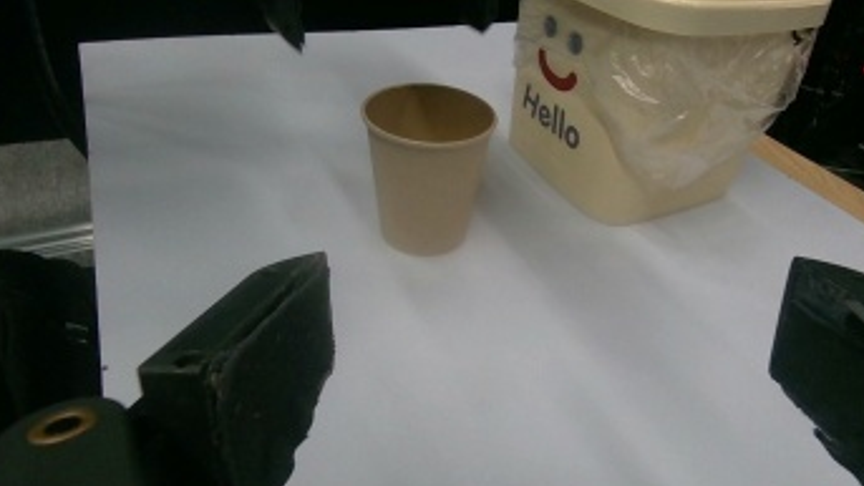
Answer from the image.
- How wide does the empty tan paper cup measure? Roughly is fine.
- 60 millimetres
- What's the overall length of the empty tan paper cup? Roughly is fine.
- 101 millimetres
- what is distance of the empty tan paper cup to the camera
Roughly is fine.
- 284 millimetres
